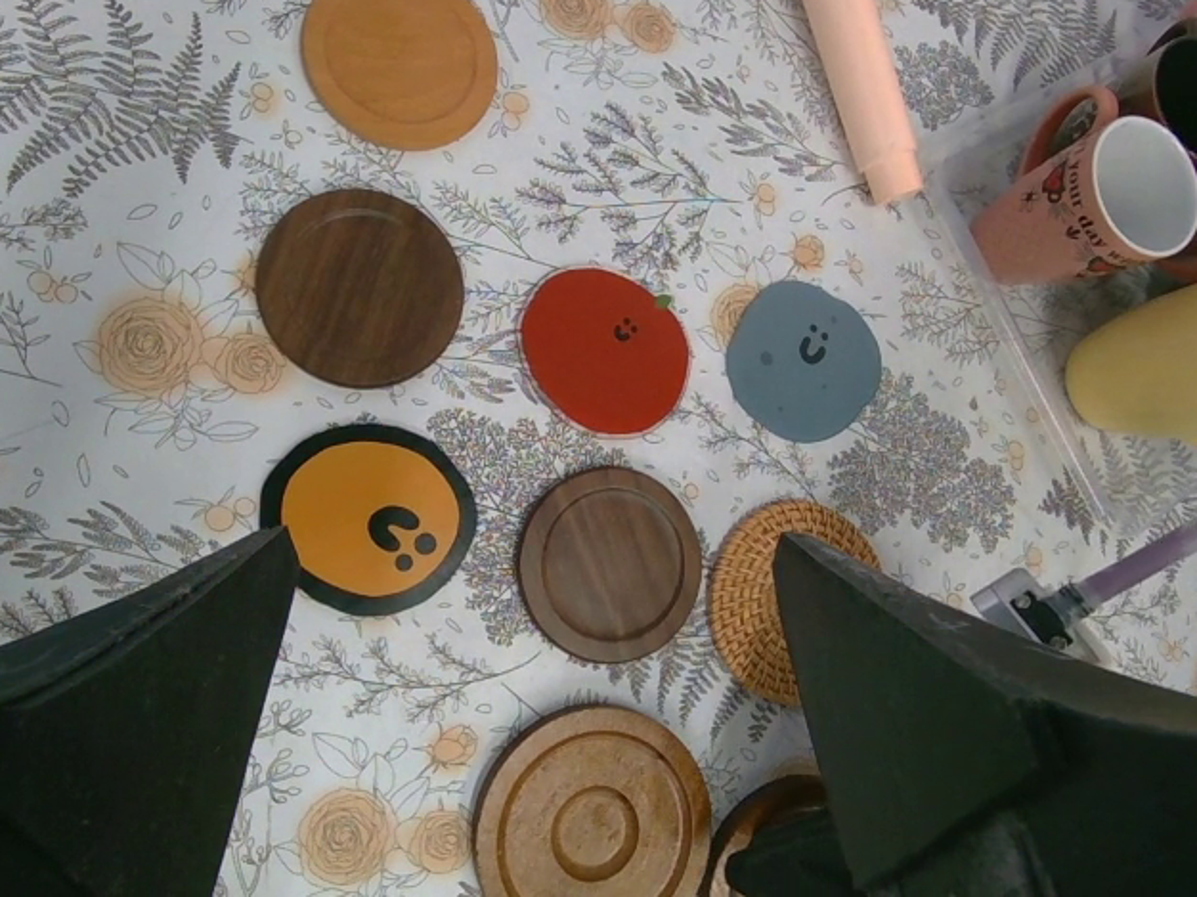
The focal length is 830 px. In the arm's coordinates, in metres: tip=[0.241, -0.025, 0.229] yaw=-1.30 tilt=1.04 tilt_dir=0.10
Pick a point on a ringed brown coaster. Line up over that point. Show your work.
Ringed brown coaster: pixel (591, 800)
Where the gripper would land: (396, 558)
Gap right in the picture ≈ 0.088 m
Gap up in the picture ≈ -0.105 m
Picture right, in the arm's axes = (cos(yaw), sin(yaw)) = (cos(-1.30), sin(-1.30)) = (0.267, -0.964)
Picture up, in the arm's axes = (-sin(yaw), cos(yaw)) = (0.964, 0.267)
Move = gap right × picture right + gap up × picture up = 0.088 × (0.267, -0.964) + (-0.105) × (0.964, 0.267) = (-0.078, -0.113) m
Goal = tip + move = (0.241, -0.025) + (-0.078, -0.113) = (0.163, -0.138) m
Length of the move = √((-0.078)² + (-0.113)²) = 0.137 m
Lined up before moving (within 0.02 m)? 0.137 ≥ 0.02, so no
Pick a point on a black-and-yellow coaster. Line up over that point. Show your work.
Black-and-yellow coaster: pixel (368, 494)
Where the gripper would land: (396, 558)
Gap right in the picture ≈ -0.013 m
Gap up in the picture ≈ 0.028 m
Picture right, in the arm's axes = (cos(yaw), sin(yaw)) = (cos(-1.30), sin(-1.30)) = (0.267, -0.964)
Picture up, in the arm's axes = (-sin(yaw), cos(yaw)) = (0.964, 0.267)
Move = gap right × picture right + gap up × picture up = -0.013 × (0.267, -0.964) + 0.028 × (0.964, 0.267) = (0.024, 0.020) m
Goal = tip + move = (0.241, -0.025) + (0.024, 0.020) = (0.265, -0.005) m
Length of the move = √(0.024² + 0.020²) = 0.031 m
Lined up before moving (within 0.02 m)? 0.031 ≥ 0.02, so no
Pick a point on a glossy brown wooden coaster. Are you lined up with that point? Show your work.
Glossy brown wooden coaster: pixel (400, 64)
Where the gripper would land: (396, 558)
Gap right in the picture ≈ -0.007 m
Gap up in the picture ≈ 0.227 m
Picture right, in the arm's axes = (cos(yaw), sin(yaw)) = (cos(-1.30), sin(-1.30)) = (0.267, -0.964)
Picture up, in the arm's axes = (-sin(yaw), cos(yaw)) = (0.964, 0.267)
Move = gap right × picture right + gap up × picture up = -0.007 × (0.267, -0.964) + 0.227 × (0.964, 0.267) = (0.217, 0.067) m
Goal = tip + move = (0.241, -0.025) + (0.217, 0.067) = (0.458, 0.042) m
Length of the move = √(0.217² + 0.067²) = 0.227 m
Lined up (within 0.02 m)? 0.227 ≥ 0.02, so no
